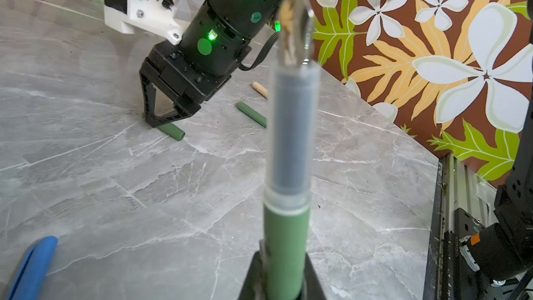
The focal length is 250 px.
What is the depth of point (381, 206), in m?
0.405
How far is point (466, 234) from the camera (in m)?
0.429
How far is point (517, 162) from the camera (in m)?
0.291
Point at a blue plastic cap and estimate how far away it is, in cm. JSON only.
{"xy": [28, 283], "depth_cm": 18.0}
